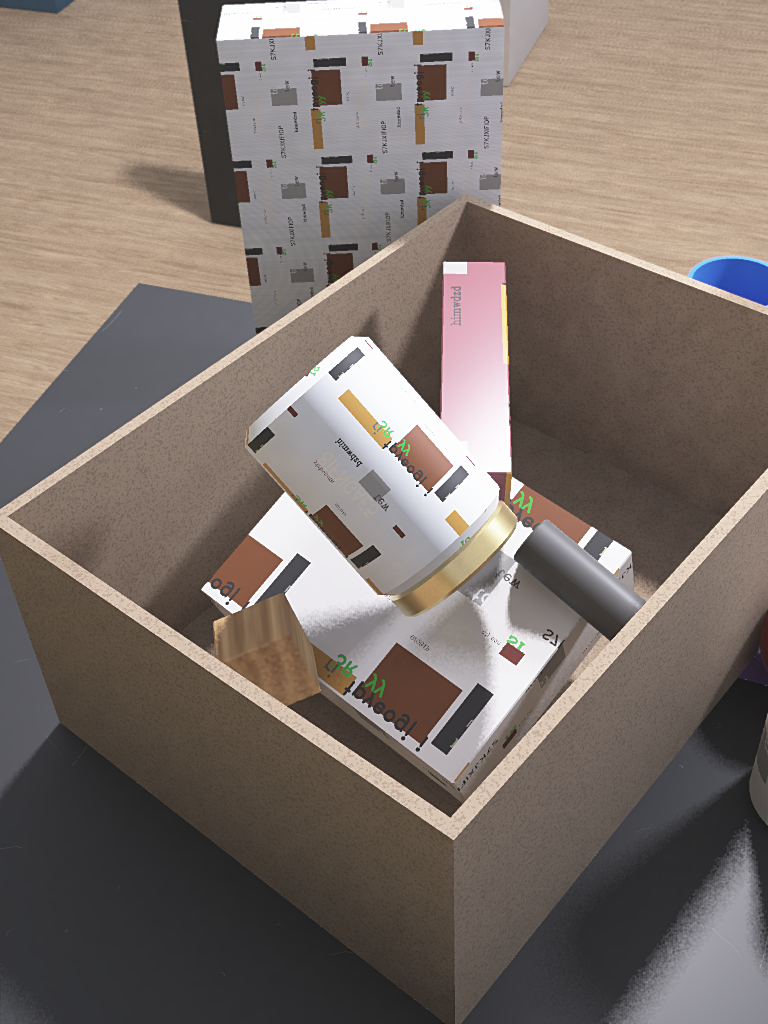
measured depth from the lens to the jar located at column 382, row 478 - 608 millimetres
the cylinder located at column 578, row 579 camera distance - 665 millimetres
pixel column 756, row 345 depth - 763 millimetres
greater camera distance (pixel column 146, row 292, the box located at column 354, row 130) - pixel column 146, row 292
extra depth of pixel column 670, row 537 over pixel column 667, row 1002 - 227 millimetres
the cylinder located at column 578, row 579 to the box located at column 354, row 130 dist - 349 millimetres
